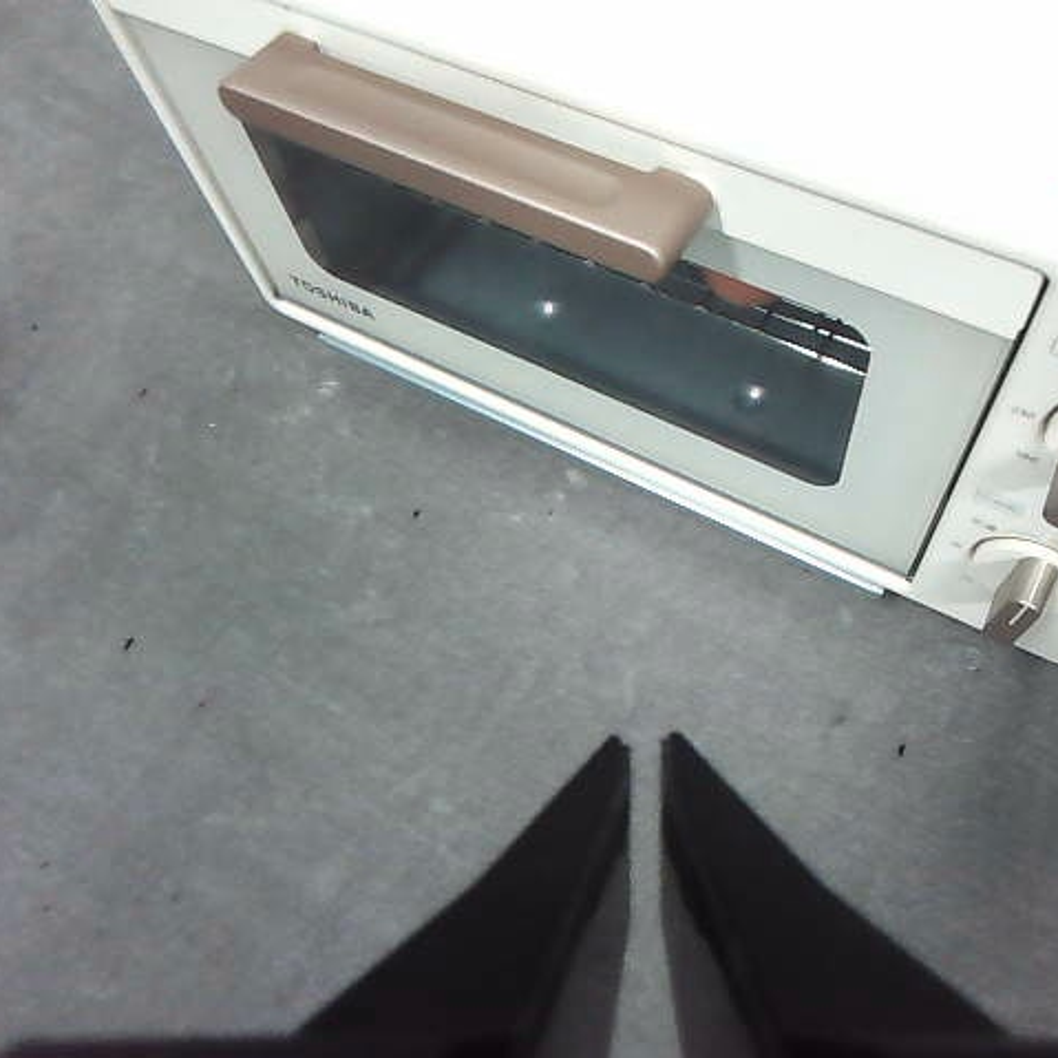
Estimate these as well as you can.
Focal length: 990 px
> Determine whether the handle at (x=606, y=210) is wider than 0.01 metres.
Yep.
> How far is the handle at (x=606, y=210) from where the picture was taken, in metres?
0.241 metres.
